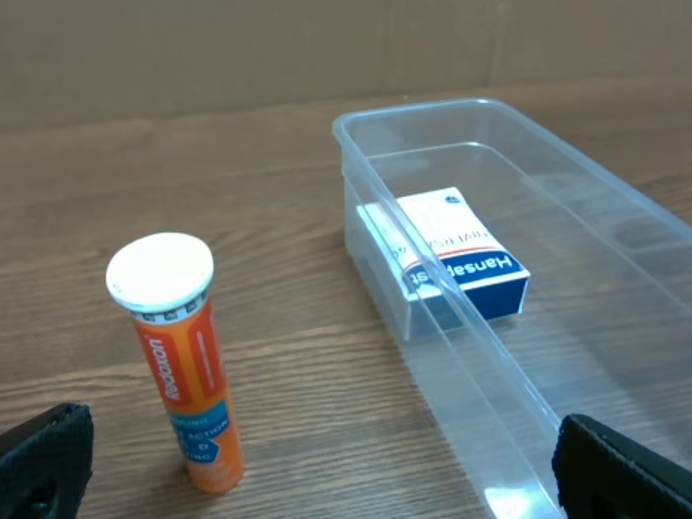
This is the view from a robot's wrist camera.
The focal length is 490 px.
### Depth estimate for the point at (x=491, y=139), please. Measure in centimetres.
about 37 centimetres

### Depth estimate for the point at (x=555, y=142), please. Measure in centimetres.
about 33 centimetres

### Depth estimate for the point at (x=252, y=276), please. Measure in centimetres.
about 35 centimetres

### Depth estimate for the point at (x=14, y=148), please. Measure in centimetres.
about 50 centimetres

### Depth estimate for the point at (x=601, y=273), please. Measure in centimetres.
about 30 centimetres

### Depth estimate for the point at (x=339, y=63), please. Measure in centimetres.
about 59 centimetres

